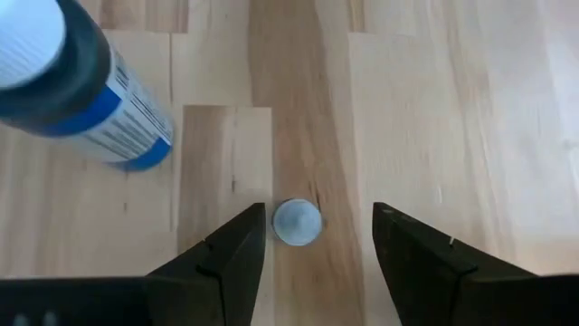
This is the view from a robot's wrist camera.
**Quick one: depth of the larger blue bottle seen at (86, 91)?**
2.7 inches.

**For the small capped bottle seen at (297, 221), is its width over 2 inches?**
Nope.

**Depth of the small capped bottle seen at (297, 221) from the viewer?**
5.3 inches.

